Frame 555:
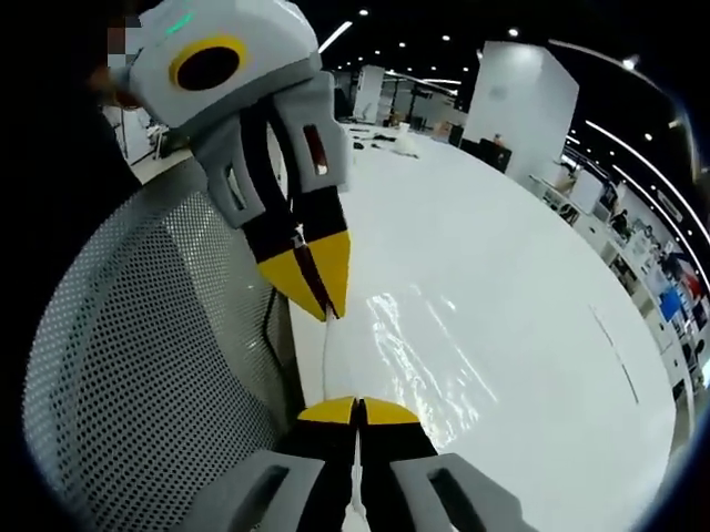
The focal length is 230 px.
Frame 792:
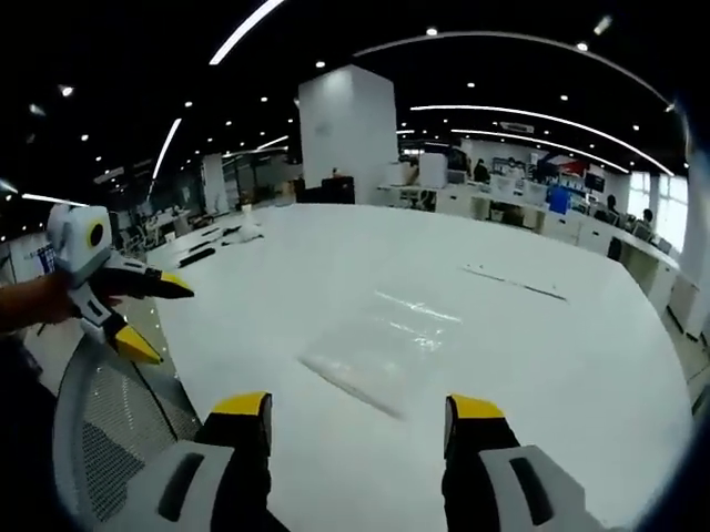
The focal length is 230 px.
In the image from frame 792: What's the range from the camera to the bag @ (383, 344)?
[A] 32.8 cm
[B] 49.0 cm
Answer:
[A]
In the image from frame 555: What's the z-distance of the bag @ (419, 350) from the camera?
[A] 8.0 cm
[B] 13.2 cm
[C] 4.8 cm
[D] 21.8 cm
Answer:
[D]
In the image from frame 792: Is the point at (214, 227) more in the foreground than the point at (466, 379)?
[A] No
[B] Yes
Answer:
[A]
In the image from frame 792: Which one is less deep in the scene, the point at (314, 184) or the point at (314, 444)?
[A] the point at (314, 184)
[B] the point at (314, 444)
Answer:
[B]
